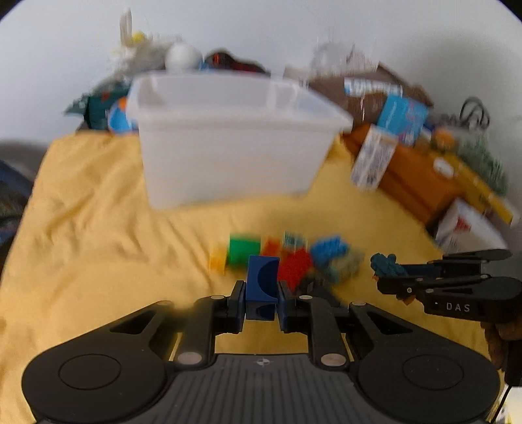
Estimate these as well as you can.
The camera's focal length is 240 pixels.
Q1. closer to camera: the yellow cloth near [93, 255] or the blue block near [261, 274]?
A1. blue block

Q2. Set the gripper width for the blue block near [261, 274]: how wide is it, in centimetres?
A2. 1.8

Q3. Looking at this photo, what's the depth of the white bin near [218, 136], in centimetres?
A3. 23.3

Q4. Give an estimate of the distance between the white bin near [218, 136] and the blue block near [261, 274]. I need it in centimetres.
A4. 16.0

